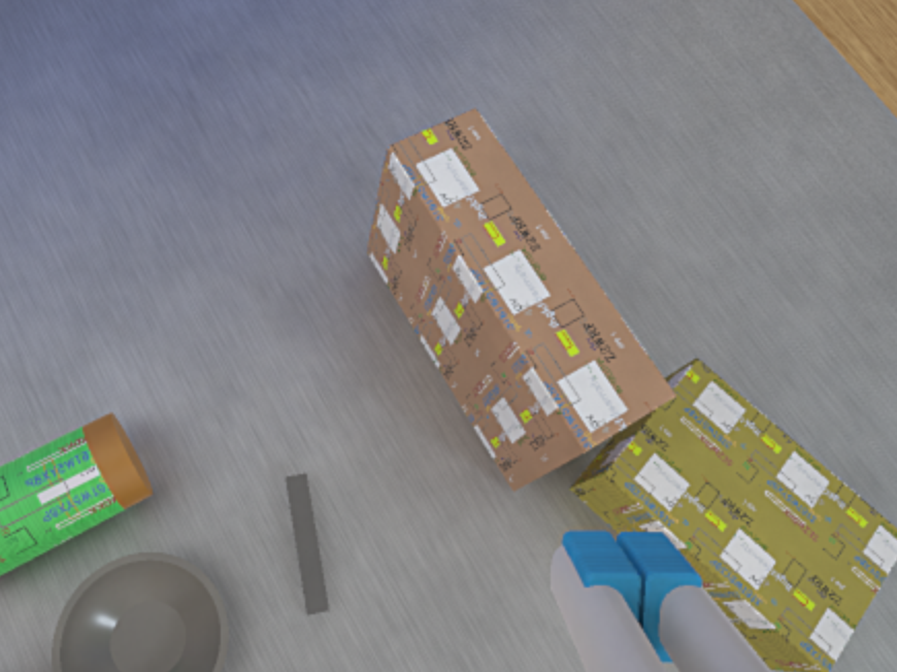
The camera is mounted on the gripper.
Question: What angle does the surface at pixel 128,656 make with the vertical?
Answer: 90°

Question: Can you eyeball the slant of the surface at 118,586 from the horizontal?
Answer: 43°

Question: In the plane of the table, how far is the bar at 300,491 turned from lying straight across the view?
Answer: 77°

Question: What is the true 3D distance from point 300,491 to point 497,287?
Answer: 162 mm

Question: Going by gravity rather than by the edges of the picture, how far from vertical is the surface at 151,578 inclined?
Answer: 48°

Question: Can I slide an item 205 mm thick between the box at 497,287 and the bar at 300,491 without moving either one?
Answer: no

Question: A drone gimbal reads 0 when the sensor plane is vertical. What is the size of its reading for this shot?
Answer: 68°

